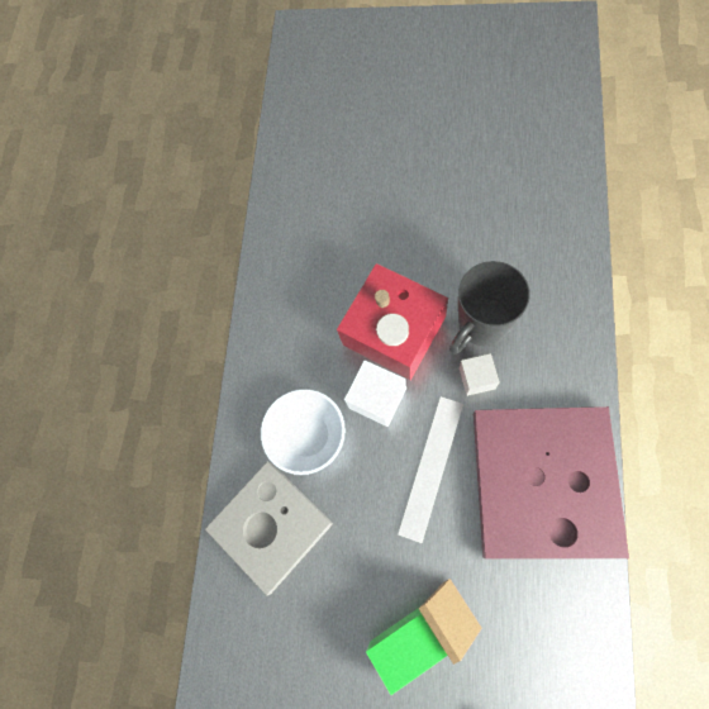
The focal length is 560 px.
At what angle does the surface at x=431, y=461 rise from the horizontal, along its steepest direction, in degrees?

About 0°.

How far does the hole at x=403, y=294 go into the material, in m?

About 0.009 meters.

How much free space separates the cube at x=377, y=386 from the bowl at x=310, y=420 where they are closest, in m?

About 0.012 meters.

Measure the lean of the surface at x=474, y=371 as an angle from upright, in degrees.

About 90°.

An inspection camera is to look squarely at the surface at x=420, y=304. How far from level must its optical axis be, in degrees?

About 90°.

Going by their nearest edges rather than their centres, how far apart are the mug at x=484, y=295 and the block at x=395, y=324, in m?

About 0.012 meters.

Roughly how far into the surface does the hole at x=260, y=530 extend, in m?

About 0.014 meters.

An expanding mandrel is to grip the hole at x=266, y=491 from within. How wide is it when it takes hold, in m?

About 0.024 meters.

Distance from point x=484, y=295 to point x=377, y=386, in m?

About 0.198 meters.

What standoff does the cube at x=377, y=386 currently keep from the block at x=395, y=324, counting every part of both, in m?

About 0.013 meters.

